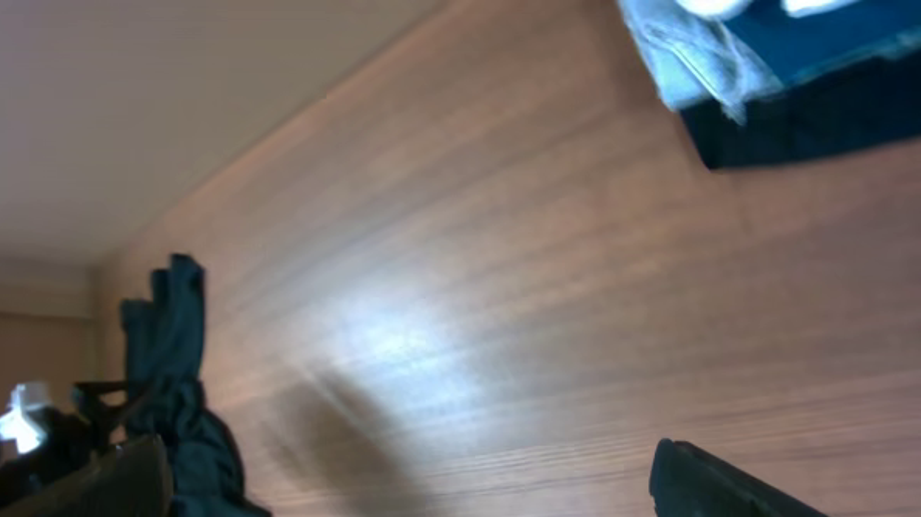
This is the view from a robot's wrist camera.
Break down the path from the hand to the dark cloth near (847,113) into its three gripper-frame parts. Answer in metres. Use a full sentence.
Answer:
In the end effector's own frame, reaching the dark cloth near (847,113) takes a move of 0.310 m right, 0.029 m up and 0.311 m forward.
